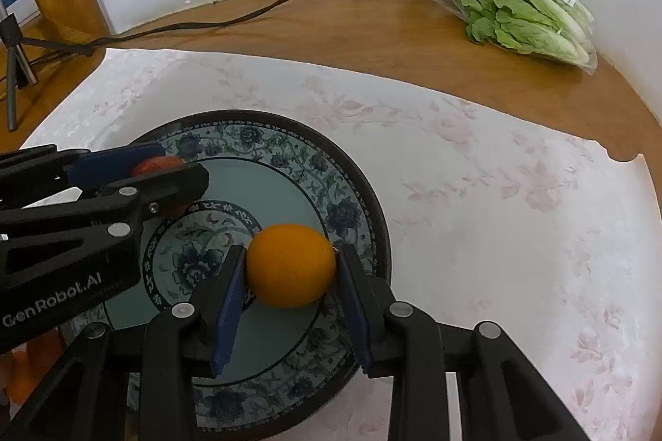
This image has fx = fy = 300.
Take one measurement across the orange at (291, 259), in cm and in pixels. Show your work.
Real size: about 3.2 cm
Edges: (291, 223), (291, 308)
Size in pixels = 308 - 223 = 85 px
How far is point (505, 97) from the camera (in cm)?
20.3
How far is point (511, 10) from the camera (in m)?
0.23
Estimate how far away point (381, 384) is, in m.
0.10
